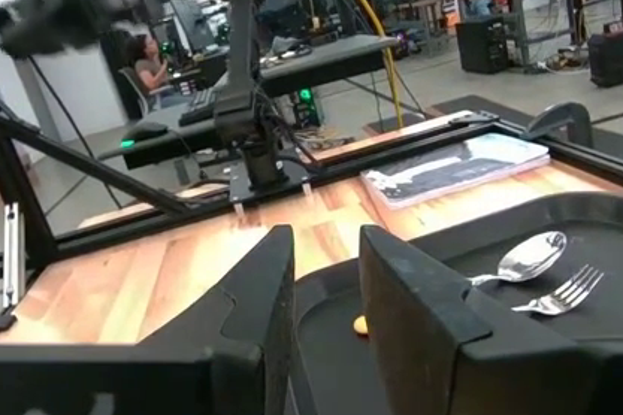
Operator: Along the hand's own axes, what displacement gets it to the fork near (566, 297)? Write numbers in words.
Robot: Right: twenty centimetres, down: seventeen centimetres, forward: twenty-one centimetres
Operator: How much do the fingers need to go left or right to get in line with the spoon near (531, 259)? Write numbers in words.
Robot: Right: twenty centimetres
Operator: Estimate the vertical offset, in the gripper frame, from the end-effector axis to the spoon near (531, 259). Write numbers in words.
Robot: Down: seventeen centimetres
